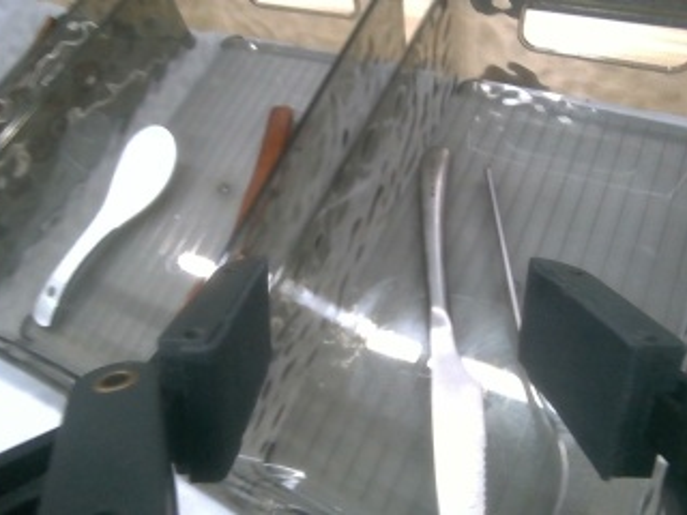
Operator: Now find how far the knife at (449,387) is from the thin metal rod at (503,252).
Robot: Just about 83 millimetres.
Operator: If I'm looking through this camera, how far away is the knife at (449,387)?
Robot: Its depth is about 191 millimetres.
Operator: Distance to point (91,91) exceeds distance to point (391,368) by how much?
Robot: Looks like 83 millimetres.
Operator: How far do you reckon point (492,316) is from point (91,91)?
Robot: Looks like 286 millimetres.
